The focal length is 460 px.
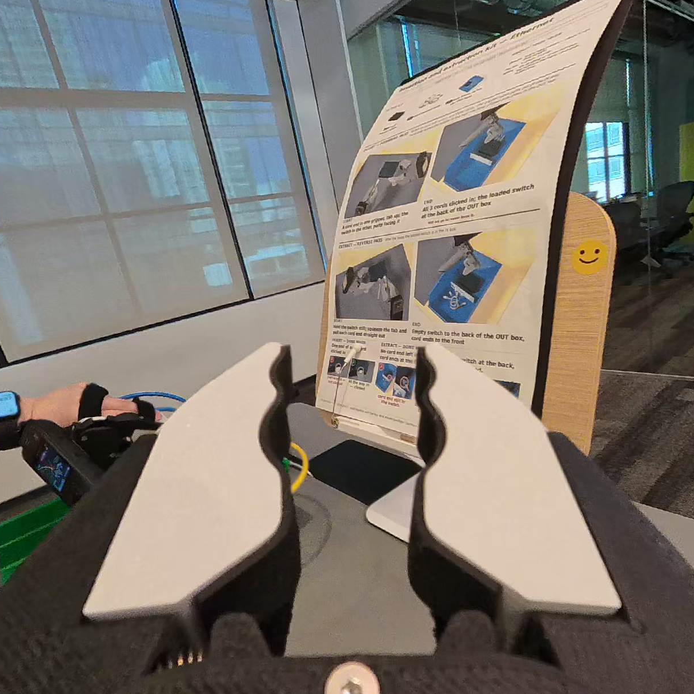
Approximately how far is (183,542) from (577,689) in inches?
2.20

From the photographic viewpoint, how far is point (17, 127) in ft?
8.569

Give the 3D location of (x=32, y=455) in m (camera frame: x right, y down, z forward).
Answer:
(-0.323, 0.114, 0.478)

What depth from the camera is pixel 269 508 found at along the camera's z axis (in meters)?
0.076

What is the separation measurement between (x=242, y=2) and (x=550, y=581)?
415.8 centimetres

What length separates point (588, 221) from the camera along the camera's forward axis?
336 millimetres

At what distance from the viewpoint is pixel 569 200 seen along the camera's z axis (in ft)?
1.141

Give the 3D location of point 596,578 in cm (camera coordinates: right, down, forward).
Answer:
(3.6, 3.3, 6.3)

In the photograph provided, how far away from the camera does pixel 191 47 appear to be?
317.3 centimetres

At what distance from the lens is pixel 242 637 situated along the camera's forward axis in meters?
0.057

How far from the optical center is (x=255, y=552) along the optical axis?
68 mm

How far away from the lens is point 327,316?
1.893 feet

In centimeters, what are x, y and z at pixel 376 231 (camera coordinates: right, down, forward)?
(3.3, -12.4, 51.4)

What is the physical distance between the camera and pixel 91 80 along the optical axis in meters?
2.826
